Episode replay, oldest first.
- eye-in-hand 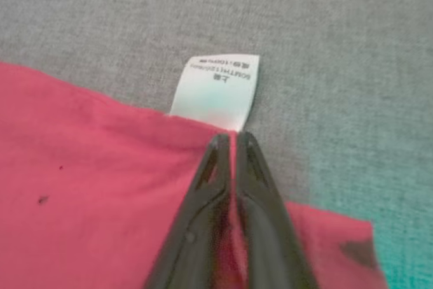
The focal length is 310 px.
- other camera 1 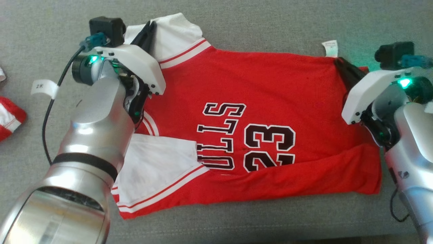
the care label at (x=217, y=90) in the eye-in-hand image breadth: 2.8cm
